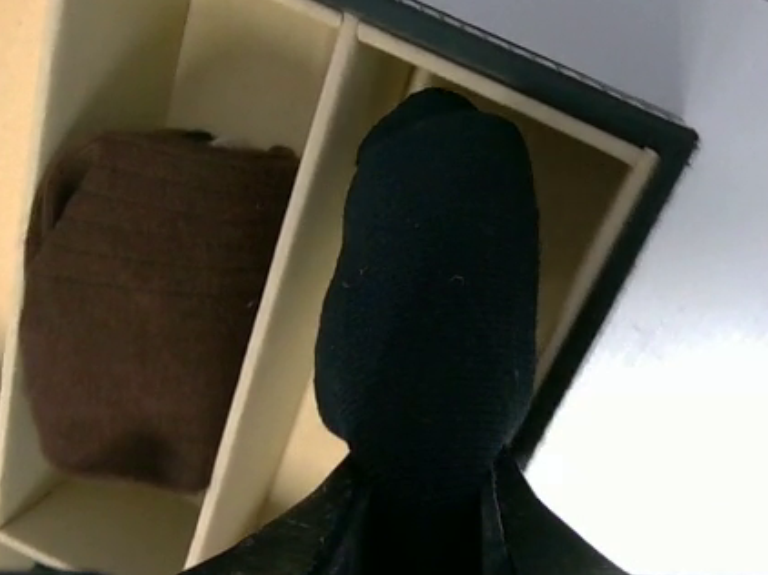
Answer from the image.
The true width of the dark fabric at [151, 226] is 5 centimetres.
